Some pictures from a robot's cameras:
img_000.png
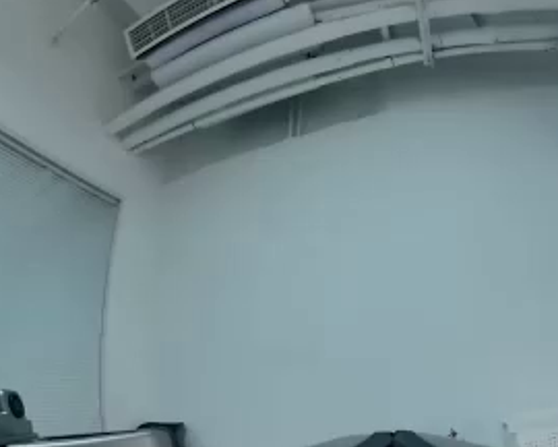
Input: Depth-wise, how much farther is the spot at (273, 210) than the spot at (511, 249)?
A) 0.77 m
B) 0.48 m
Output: A
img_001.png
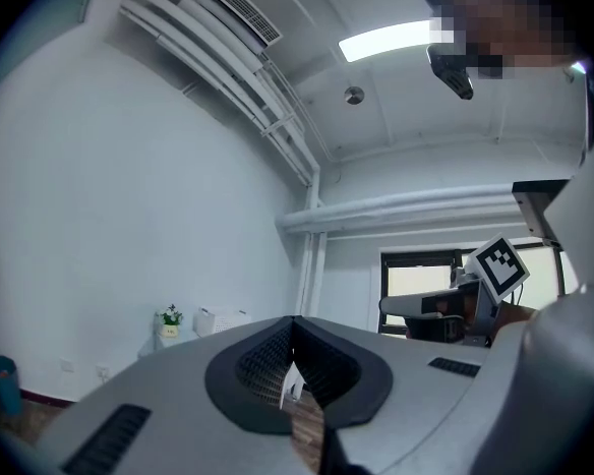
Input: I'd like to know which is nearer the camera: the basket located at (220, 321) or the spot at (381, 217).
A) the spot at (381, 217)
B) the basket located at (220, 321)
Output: B
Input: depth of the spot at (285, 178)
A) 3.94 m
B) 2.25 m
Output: B
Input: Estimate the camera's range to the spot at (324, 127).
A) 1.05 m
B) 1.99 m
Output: B
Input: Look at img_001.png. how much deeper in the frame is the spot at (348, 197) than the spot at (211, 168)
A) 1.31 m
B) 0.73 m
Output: B
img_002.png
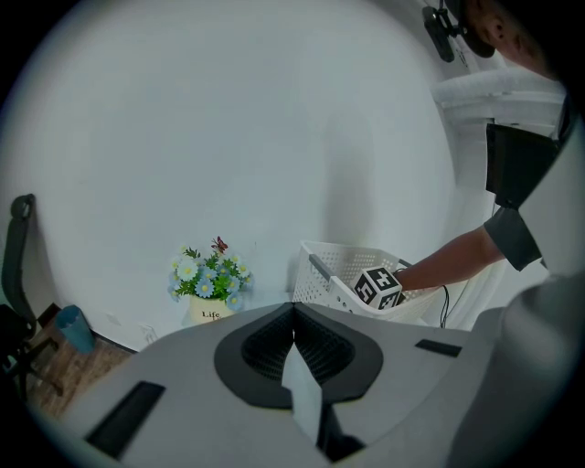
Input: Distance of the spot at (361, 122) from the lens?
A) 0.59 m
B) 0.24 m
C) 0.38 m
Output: C
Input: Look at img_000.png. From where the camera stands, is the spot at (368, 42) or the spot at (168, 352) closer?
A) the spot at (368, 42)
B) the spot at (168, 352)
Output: A
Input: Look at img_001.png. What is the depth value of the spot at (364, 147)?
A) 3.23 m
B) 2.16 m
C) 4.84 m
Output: B
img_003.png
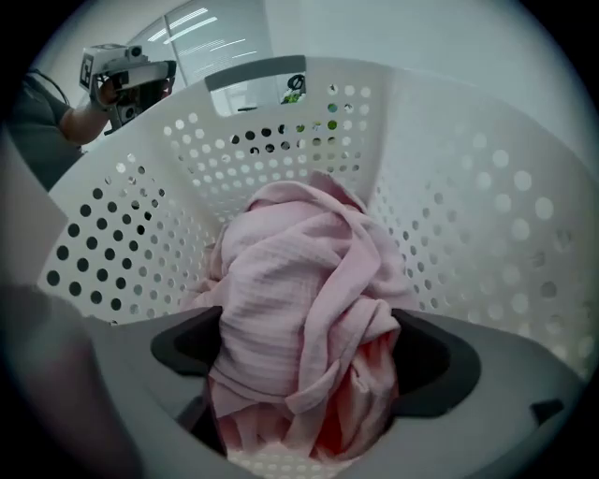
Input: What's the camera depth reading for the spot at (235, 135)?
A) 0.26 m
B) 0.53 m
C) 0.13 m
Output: C
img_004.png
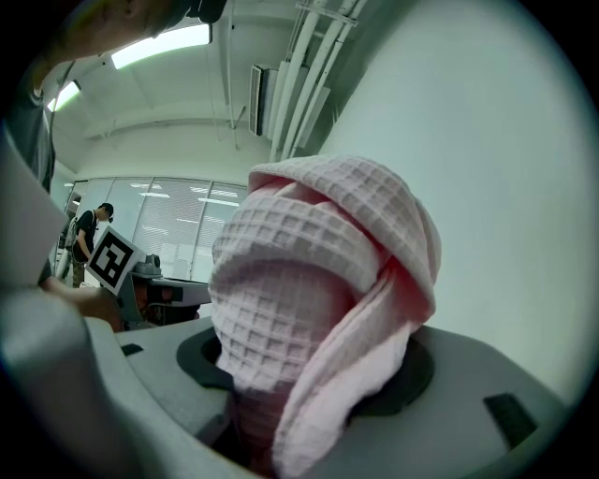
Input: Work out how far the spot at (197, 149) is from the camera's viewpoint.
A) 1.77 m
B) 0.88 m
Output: A
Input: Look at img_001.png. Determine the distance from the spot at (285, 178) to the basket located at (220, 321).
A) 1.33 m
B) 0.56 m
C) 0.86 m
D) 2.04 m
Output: D
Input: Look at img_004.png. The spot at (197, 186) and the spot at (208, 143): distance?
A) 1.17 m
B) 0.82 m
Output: B
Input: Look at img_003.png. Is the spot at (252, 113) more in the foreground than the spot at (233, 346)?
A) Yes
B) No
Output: B
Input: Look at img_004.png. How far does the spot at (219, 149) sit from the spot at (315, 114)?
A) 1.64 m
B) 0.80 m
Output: A
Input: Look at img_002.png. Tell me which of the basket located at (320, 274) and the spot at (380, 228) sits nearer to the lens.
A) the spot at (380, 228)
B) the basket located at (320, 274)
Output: B
